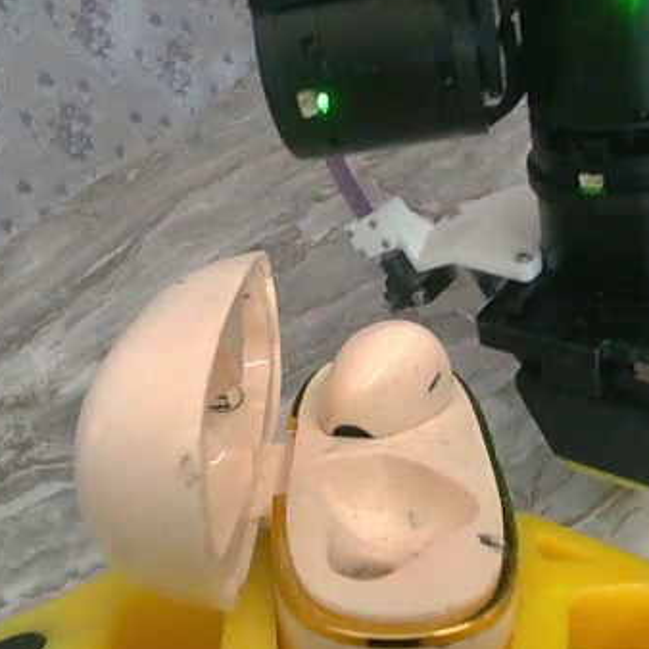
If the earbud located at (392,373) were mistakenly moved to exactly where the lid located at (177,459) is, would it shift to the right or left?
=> left
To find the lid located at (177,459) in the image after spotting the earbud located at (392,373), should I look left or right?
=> left
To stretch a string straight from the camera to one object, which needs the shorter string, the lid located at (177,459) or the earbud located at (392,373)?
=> the lid
